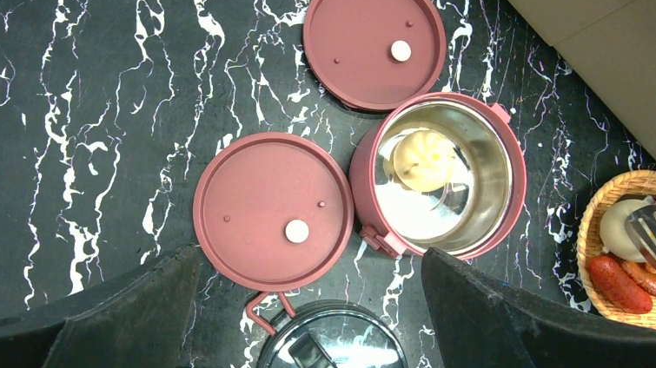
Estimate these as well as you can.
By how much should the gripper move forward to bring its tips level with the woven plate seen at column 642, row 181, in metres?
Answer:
about 0.200 m
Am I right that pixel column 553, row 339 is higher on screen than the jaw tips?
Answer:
no
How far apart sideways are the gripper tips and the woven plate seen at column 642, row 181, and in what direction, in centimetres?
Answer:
36.3 cm right
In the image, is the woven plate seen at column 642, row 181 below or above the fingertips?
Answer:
above
